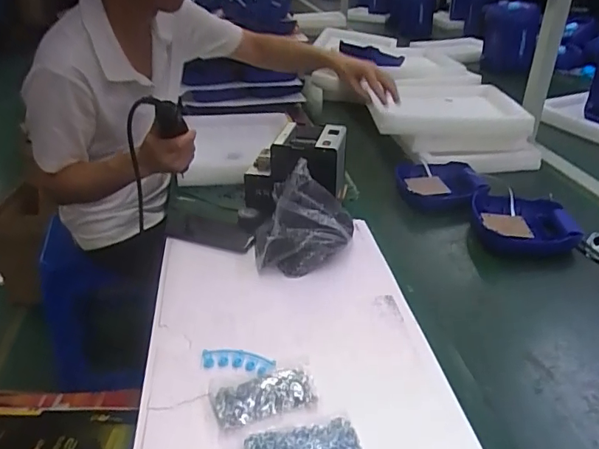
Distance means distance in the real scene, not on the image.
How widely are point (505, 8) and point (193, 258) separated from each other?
1760mm

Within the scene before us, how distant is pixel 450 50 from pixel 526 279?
4.553 feet

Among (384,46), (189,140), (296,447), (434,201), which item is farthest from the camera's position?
(384,46)

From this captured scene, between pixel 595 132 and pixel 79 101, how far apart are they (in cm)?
118.9

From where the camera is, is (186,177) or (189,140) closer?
(189,140)

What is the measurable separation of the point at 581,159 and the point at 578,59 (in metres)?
0.835

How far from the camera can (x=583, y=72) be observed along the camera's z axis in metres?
1.810

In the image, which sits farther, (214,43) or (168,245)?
(214,43)

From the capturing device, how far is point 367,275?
2.622 ft

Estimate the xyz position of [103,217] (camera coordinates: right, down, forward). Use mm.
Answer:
(-422, -15, 1052)

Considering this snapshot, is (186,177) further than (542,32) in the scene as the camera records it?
No

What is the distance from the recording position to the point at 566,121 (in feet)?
4.118

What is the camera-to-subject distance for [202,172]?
1104 millimetres

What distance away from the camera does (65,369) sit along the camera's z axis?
1.387 metres

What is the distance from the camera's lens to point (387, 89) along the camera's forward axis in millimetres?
1064

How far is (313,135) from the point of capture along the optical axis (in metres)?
0.969

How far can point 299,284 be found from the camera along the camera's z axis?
0.791 metres

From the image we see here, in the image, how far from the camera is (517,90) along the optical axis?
1430mm

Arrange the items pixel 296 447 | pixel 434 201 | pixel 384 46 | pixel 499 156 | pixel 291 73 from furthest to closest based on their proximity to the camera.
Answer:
pixel 384 46 → pixel 291 73 → pixel 499 156 → pixel 434 201 → pixel 296 447

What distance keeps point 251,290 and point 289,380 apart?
0.217m

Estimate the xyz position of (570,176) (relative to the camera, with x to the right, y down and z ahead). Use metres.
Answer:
(0.583, -0.102, 1.050)

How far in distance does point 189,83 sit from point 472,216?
0.869 m

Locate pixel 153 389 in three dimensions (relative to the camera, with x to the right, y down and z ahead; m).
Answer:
(-0.180, 0.203, 0.602)
